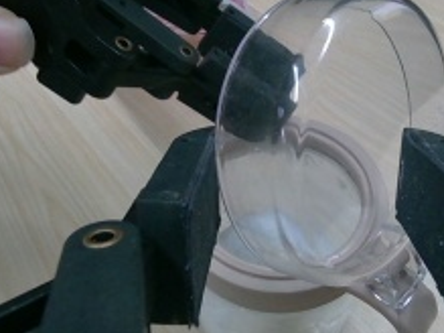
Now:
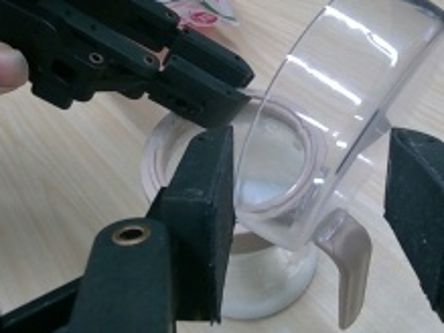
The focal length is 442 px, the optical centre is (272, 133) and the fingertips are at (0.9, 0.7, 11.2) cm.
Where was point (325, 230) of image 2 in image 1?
[391, 293]
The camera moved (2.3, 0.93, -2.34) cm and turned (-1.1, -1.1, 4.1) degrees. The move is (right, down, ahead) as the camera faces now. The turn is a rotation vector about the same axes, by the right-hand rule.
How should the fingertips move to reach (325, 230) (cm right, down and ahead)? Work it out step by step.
Same point in image 1: (391, 293)
Lens distortion: small
Corrected for the turn = (391, 293) rotated by (1.1, 1.1, -4.1) degrees = (410, 275)
Shift in x = 410 − 325 = 85 px
Pixels from centre = 410 − 272 = 138 px
Depth = (focal length × move right − pixels from centre × move ahead) ÷ shift = (442 × 2.3 − 138 × (-2.34)) ÷ 85 = (1016.6 − (-322.92)) ÷ 85 = 1339.52 ÷ 85 = 15.8 cm
Right of the camera = (x − centre x) × depth ÷ focal length = (325 − 272) × 15.8 ÷ 442 = 1.9 cm
Down from the camera = (y − centre y) × depth ÷ focal length = (230 − 133) × 15.8 ÷ 442 = 3.5 cm
From the fingertips = (right, down, depth) − fingertips = (1.9, 3.5, 15.8) − (0.9, 0.7, 11.2) = (1.0, 2.8, 4.6) cm
If I closed now, would that point be between the fingertips? no
